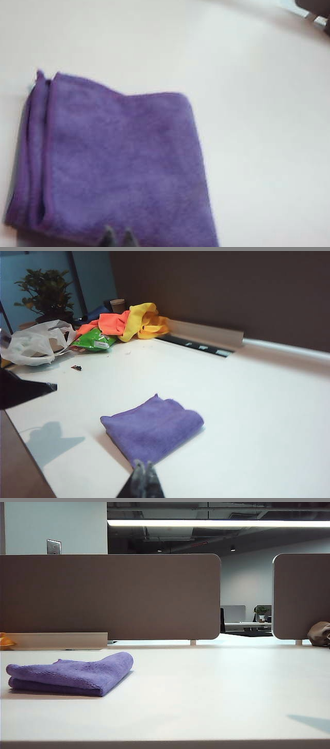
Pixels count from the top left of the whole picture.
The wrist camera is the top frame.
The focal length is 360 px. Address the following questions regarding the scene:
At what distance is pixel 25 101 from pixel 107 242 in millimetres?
229

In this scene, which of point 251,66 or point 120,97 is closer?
point 120,97

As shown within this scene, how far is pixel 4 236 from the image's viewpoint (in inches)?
8.53

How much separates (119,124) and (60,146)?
0.059 m

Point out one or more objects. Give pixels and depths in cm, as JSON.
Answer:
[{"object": "folded cloth", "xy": [118, 165], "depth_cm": 27.0}]

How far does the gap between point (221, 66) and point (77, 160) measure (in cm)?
30.4

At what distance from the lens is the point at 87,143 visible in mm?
273

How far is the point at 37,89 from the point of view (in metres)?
0.282

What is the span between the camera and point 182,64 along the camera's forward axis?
45.5 cm

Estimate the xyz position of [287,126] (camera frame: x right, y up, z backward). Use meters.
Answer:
(0.159, -0.003, -0.484)

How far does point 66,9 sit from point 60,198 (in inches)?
10.38

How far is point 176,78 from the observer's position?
427mm

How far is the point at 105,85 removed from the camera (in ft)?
1.163

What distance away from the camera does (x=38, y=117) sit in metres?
0.267

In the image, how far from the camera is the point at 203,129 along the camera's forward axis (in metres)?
0.388

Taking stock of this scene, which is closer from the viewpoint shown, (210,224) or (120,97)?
(210,224)

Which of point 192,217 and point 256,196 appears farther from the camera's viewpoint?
point 256,196

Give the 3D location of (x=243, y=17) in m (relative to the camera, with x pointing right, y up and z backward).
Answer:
(0.150, 0.203, -0.690)
